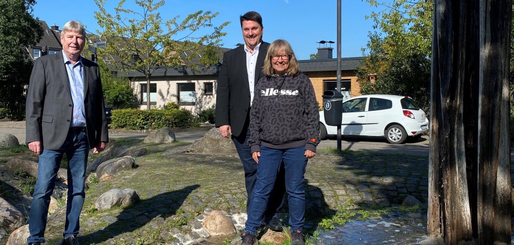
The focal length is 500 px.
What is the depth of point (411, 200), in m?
6.17
